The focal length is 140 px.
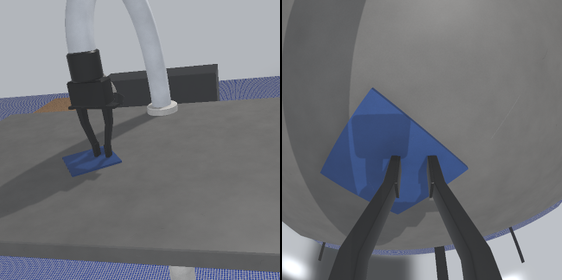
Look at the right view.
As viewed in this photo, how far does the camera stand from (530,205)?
217 millimetres

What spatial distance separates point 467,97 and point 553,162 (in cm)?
19.6

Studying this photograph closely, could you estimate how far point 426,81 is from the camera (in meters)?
0.091

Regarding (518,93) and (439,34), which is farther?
(518,93)

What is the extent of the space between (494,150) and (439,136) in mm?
60

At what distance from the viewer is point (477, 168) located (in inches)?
5.44

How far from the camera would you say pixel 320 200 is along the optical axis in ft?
0.520

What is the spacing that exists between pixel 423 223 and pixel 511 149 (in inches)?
6.44

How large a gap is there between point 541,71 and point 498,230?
0.340 m

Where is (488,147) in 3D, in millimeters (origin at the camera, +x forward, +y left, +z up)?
(125, -63, -7)

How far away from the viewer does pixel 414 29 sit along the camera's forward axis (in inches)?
2.84

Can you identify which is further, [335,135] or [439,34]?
[335,135]

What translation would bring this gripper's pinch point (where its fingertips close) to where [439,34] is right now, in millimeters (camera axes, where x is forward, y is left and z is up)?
(-44, -19, 88)

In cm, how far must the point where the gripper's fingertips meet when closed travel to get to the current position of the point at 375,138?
3.9

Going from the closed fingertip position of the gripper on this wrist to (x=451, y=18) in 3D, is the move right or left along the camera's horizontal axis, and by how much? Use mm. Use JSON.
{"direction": "right", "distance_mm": 27}

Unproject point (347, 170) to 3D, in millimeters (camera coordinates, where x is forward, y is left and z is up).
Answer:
(122, 71, -29)

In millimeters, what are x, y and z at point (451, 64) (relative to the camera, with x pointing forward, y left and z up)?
(86, -20, 51)

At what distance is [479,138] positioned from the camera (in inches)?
4.66

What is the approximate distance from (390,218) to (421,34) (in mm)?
216

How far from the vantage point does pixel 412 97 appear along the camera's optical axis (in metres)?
0.097

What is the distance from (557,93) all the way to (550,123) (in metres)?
0.036

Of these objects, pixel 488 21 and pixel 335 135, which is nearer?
pixel 488 21

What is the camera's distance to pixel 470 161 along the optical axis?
0.132 m

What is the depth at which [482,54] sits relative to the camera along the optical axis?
82mm
